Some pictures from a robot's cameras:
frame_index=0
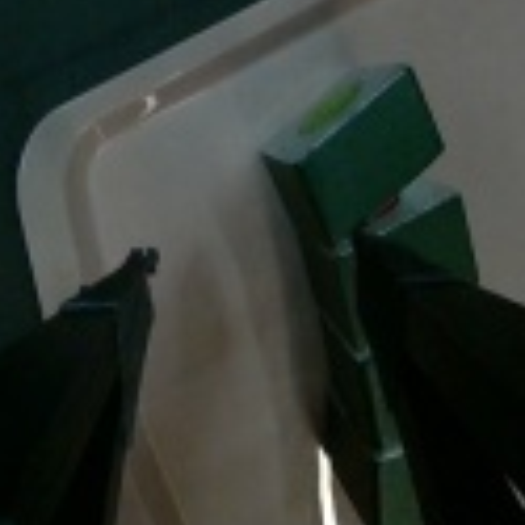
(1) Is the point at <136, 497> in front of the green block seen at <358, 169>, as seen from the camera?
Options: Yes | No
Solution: No
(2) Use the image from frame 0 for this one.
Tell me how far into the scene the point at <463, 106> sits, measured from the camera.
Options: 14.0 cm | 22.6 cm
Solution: 22.6 cm
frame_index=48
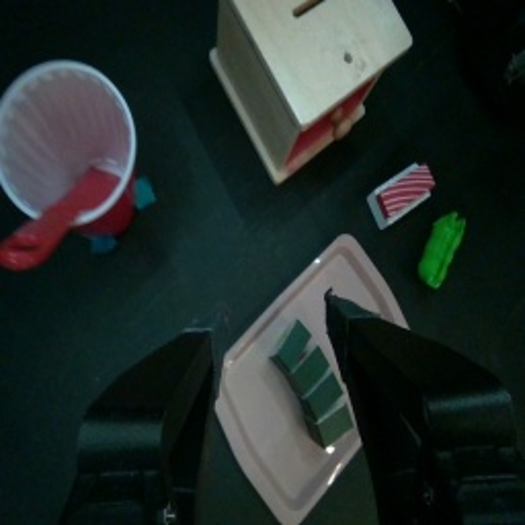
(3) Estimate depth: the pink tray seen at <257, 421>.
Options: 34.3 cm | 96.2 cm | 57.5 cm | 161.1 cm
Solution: 34.3 cm
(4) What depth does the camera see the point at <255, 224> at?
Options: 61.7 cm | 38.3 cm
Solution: 38.3 cm
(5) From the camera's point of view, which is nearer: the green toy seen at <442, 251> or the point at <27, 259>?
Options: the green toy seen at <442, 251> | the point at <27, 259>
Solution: the point at <27, 259>
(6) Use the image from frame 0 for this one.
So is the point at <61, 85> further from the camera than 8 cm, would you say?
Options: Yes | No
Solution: Yes
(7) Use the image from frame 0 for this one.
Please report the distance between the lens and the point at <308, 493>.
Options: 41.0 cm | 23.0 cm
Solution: 23.0 cm
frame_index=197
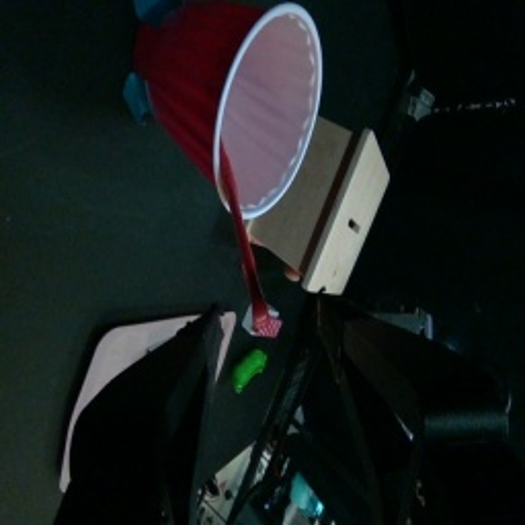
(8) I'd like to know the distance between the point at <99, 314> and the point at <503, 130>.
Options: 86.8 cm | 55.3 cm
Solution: 86.8 cm
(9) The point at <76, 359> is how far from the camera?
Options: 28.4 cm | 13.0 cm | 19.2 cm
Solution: 28.4 cm
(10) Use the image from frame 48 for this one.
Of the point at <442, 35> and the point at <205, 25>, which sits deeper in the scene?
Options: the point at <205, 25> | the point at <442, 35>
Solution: the point at <442, 35>
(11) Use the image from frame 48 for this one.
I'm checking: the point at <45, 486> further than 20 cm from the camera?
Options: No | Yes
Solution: Yes
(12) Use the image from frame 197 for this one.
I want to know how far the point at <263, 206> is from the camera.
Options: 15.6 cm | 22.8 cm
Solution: 22.8 cm
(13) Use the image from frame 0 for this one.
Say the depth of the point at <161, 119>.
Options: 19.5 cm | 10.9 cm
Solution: 19.5 cm
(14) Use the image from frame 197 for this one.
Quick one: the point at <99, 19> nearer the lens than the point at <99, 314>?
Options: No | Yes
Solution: Yes
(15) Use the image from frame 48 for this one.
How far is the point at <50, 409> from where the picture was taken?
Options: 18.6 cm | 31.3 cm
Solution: 31.3 cm
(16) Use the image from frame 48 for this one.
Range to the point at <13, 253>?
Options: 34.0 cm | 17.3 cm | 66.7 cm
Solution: 17.3 cm
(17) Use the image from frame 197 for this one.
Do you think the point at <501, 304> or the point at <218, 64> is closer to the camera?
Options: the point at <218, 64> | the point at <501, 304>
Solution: the point at <218, 64>
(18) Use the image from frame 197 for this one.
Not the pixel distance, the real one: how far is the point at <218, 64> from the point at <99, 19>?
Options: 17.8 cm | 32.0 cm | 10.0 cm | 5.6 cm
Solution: 10.0 cm
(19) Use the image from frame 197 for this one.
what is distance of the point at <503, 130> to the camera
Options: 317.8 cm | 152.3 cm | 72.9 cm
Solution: 72.9 cm
